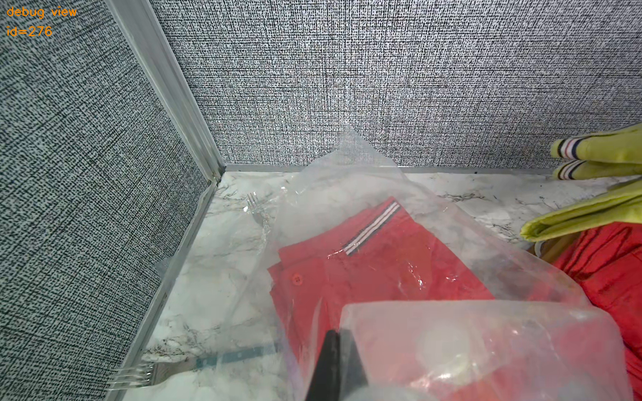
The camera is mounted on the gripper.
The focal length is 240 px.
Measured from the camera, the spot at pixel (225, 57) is 45 cm away.
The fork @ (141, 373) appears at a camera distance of 33 cm.
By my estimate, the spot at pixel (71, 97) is 32 cm from the camera.
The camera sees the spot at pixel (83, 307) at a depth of 34 cm.
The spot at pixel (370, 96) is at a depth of 47 cm.
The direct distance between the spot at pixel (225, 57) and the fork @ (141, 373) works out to 48 cm.
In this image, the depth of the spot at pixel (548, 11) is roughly 36 cm.
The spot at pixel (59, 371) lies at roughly 32 cm from the camera.
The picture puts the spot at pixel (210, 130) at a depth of 55 cm.
